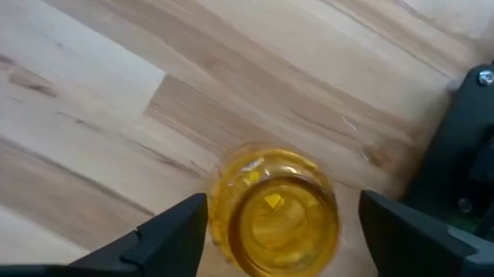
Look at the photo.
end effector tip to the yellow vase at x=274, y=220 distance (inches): 0.4
